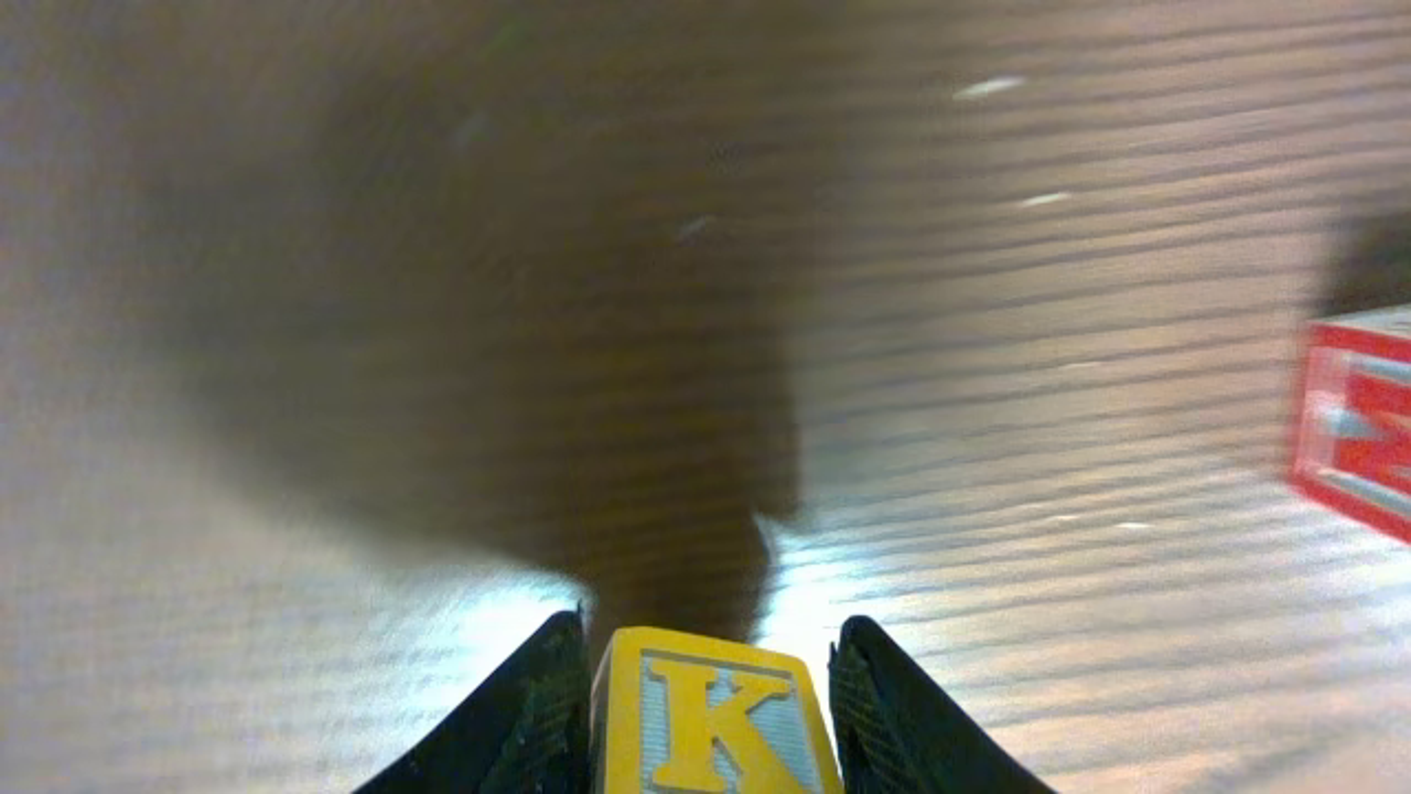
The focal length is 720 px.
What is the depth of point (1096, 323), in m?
0.109
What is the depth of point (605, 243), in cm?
9.6
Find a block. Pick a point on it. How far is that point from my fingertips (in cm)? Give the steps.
Where the fingertips would meet: pixel (703, 652), depth ≈ 9.5 cm
Block: pixel (1350, 470), depth ≈ 11.0 cm
Ahead = object depth − fingertip depth = 11.0 − 9.5 = 1.5 cm
Right of the fingertips ≈ 10.1 cm
Down from the fingertips ≈ -2.2 cm
Distance = √(ahead² + right² + down²) = √(1.5² + 10.1² + (-2.2)²) = 10.4 cm
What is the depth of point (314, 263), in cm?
9.2
